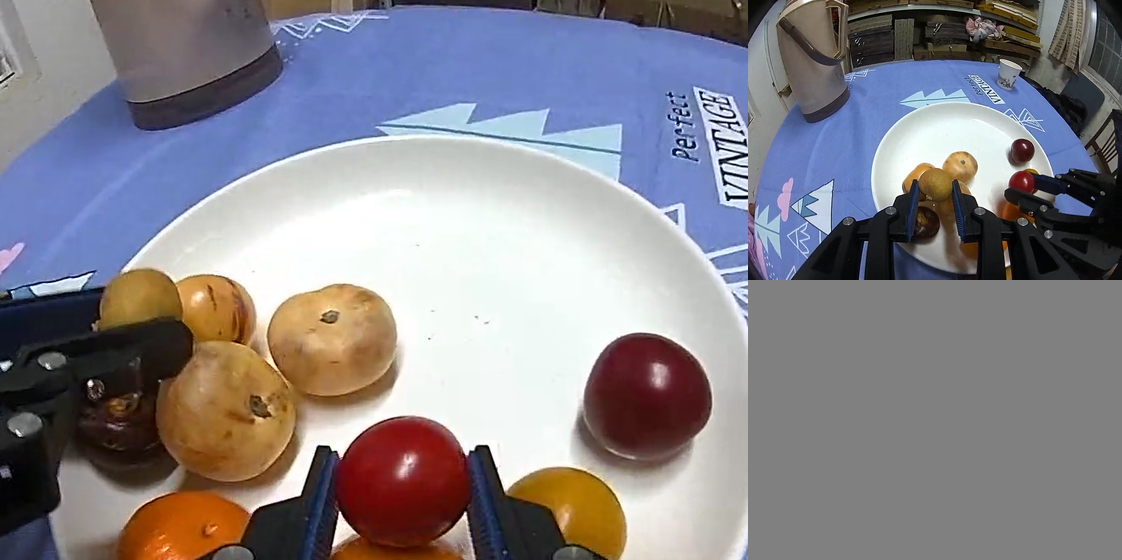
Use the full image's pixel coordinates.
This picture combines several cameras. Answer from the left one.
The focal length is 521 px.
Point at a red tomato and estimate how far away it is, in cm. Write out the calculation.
Pixel: (403, 480)
Endpoints: (335, 481), (471, 481)
Apparent span = 471 - 335 = 136 px
Physical span ≈ 2.9 cm
Depth = focal length * physical span / apparent span = 521 * 2.9 / 136 = 11.1 cm
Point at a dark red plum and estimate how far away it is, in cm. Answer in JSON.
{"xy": [648, 393], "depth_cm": 13.7}
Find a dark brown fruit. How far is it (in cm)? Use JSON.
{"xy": [121, 423], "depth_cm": 15.9}
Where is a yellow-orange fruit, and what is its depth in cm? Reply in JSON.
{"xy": [577, 508], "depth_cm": 11.8}
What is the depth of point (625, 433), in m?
0.14
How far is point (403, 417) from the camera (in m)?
0.12
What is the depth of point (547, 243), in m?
0.22
